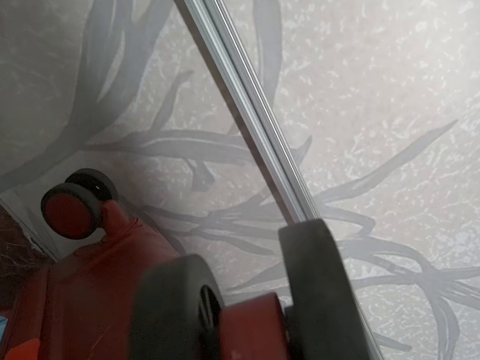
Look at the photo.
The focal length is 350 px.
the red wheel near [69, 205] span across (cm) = 5.8
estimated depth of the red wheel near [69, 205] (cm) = 35.6
